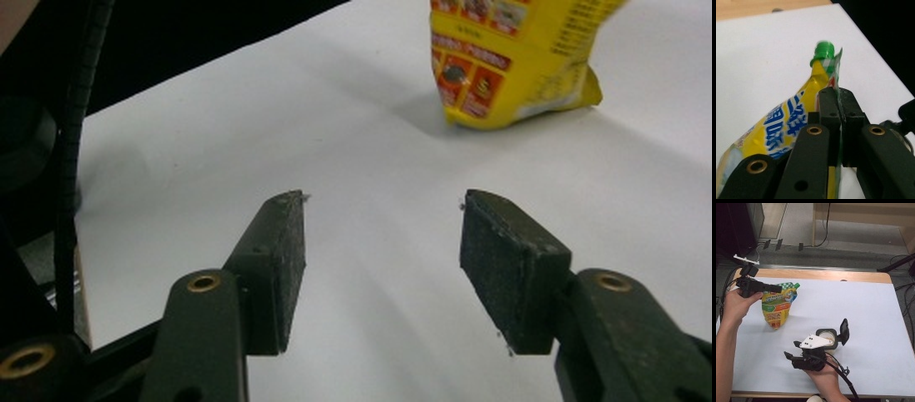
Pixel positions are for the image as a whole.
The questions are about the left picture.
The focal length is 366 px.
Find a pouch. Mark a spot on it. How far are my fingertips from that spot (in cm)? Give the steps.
Where the fingertips would meet: at (383, 221), depth ≈ 11.2 cm
Pouch: at (513, 68), depth ≈ 17.9 cm
Forward = object depth − fingertip depth = 17.9 − 11.2 = 6.7 cm
Right of the fingertips ≈ 6.9 cm
Down from the fingertips ≈ -7.2 cm
Total distance = √(forward² + right² + down²) = √(6.7² + 6.9² + (-7.2)²) = 12.0 cm
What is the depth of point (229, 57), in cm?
35.4
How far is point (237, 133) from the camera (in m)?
0.268
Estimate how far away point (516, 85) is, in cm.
18.4
